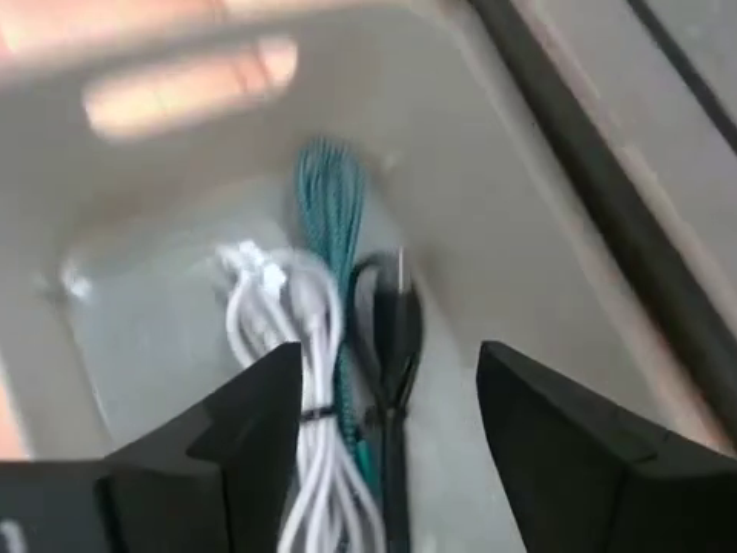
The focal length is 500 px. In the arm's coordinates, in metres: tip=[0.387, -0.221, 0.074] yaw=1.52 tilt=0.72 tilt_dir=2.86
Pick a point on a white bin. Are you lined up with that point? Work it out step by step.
White bin: at (66, 221)
Where the gripper would land if lowered vertically: (340, 394)
Offset right in the picture ≈ -0.098 m
Offset up in the picture ≈ 0.059 m
Picture right, in the arm's axes = (cos(yaw), sin(yaw)) = (cos(1.52), sin(1.52)) = (0.051, 0.999)
Picture up, in the arm's axes = (-sin(yaw), cos(yaw)) = (-0.999, 0.051)
Move = offset right · picture right + offset up · picture up = -0.098 · (0.051, 0.999) + 0.059 · (-0.999, 0.051) = (-0.064, -0.095) m
New position = tip + move = (0.387, -0.221) + (-0.064, -0.095) = (0.323, -0.316) m
Distance to move = √((-0.064)² + (-0.095)²) = 0.115 m
Lined up (within 0.02 m)? 0.115 ≥ 0.02, so no
